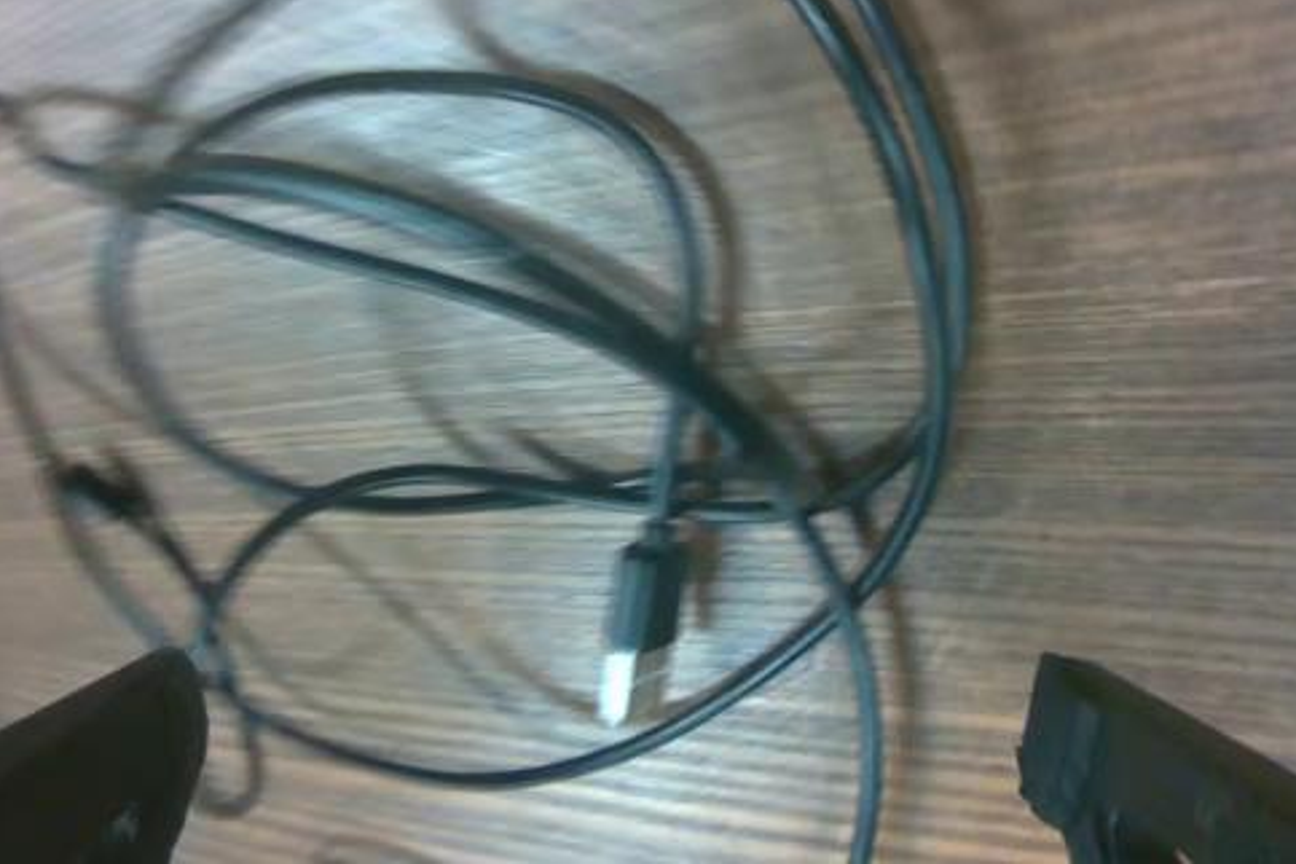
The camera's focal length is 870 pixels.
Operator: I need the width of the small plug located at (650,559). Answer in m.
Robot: 0.011 metres
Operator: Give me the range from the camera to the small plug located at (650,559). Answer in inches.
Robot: 5.4 inches
